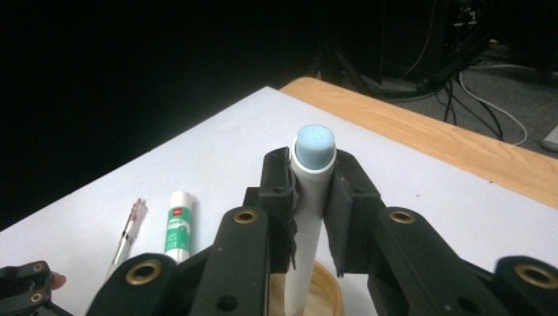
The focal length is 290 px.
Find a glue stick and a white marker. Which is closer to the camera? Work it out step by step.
Glue stick: pixel (179, 224), depth ≈ 30.8 cm
White marker: pixel (312, 179), depth ≈ 8.9 cm
Comparison: 8.9 < 30.8
Closer: white marker
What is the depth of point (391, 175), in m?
0.331
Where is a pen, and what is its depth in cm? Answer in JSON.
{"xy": [138, 212], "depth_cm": 35.7}
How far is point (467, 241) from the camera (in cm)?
25.6
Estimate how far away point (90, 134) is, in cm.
96.3
